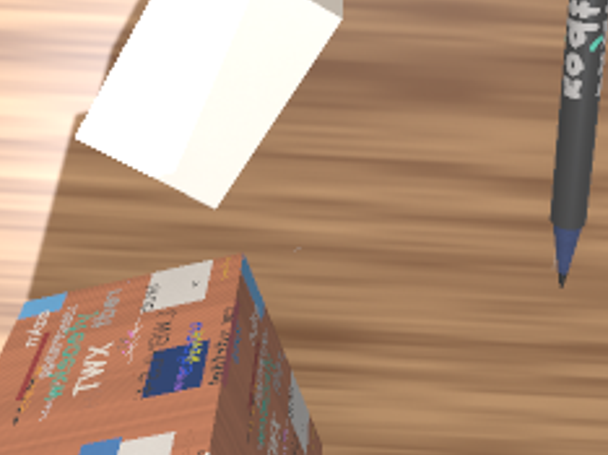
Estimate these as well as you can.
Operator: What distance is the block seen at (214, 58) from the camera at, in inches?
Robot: Along the camera's viewing axis, the block seen at (214, 58) is 6.5 inches out.
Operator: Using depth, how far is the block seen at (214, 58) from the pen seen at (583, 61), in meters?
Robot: The segment joining the block seen at (214, 58) and the pen seen at (583, 61) has a length of 0.071 meters.
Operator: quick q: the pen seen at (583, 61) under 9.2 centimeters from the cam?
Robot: nope
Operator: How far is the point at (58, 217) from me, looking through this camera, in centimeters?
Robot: From the viewpoint of this photo, the point at (58, 217) is 21.1 centimeters away.
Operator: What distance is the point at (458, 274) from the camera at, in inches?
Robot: Seen from the camera, the point at (458, 274) lies at a depth of 8.4 inches.
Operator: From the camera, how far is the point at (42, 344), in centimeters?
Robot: From the viewpoint of this photo, the point at (42, 344) is 20.7 centimeters away.
